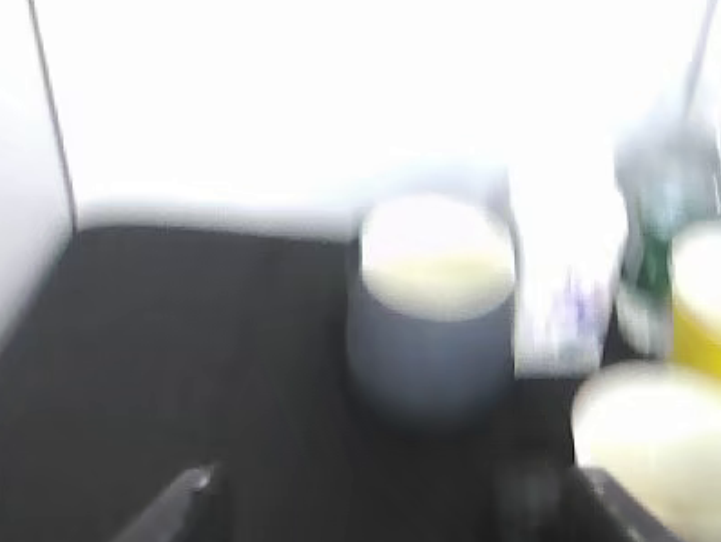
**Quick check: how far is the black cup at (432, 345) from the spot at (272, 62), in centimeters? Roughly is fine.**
Close to 22 centimeters.

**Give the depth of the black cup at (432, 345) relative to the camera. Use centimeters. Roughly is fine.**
43 centimeters or so.

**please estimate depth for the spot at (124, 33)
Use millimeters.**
556 millimeters.

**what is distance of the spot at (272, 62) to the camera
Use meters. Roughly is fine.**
0.56 meters.

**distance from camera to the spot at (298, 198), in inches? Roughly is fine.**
It's roughly 24 inches from the lens.

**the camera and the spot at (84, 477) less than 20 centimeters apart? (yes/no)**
No.

